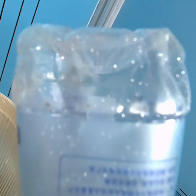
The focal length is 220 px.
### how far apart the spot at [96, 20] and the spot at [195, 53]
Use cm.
That's roughly 25.4cm.

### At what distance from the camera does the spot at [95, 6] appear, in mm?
558mm from the camera.

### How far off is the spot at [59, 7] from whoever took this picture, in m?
Close to 0.475m.

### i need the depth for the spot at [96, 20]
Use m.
About 0.574m from the camera.

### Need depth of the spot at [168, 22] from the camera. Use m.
I'd estimate 0.508m.

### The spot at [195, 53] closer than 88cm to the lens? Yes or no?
Yes.

